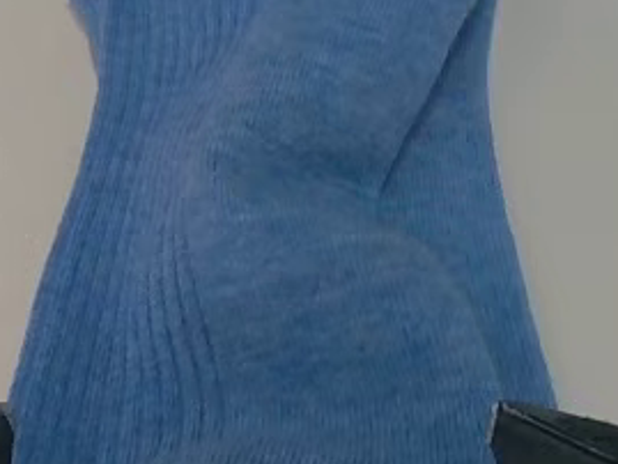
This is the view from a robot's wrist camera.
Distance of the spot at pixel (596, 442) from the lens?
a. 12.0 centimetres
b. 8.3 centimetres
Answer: b
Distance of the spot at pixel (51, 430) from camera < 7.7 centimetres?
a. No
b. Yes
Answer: a
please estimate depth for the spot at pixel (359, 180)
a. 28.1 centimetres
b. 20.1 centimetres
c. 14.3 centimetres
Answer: c
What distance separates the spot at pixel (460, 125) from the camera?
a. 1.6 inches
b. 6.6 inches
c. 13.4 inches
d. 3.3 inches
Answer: b
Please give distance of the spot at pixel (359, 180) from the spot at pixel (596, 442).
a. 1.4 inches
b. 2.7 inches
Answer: b
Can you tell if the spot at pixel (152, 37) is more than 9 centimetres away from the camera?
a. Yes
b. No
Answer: a
